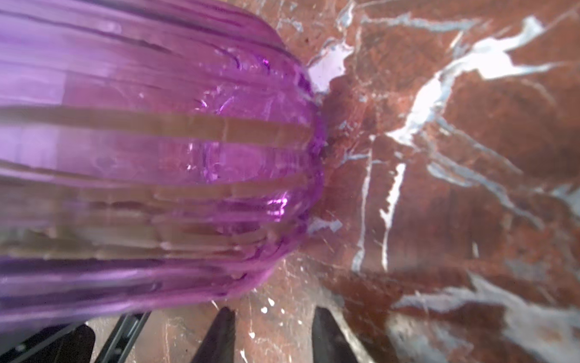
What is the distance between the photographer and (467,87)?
0.081 m

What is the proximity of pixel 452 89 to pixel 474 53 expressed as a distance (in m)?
0.010

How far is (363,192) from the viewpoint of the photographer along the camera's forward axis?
10.1cm

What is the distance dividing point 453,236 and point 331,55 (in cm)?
7.0

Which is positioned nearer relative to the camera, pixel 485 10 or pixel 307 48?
pixel 485 10

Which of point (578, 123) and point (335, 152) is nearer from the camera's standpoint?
point (578, 123)

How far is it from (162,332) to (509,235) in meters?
0.198

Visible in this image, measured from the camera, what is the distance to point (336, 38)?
107 millimetres

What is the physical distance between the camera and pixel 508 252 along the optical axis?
0.077 m

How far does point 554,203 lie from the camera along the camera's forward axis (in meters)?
0.071

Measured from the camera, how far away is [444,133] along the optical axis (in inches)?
3.34

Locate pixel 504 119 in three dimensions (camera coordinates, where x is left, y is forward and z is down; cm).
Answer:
(-5.4, 7.6, -1.5)

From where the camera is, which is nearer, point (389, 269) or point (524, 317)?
point (524, 317)

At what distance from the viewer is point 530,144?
7.3 centimetres

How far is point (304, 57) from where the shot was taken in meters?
0.117

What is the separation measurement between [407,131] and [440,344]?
5.7 centimetres

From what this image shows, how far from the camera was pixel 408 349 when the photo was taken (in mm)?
93

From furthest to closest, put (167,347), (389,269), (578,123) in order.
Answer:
1. (167,347)
2. (389,269)
3. (578,123)

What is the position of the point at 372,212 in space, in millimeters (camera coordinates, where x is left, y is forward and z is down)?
(-27, 99, 9)

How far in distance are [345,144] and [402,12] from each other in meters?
0.044

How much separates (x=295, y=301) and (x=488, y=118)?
0.089 meters

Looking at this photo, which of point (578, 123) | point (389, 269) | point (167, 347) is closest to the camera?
point (578, 123)

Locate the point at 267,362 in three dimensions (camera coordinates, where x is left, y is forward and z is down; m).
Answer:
(0.011, 0.131, 0.072)
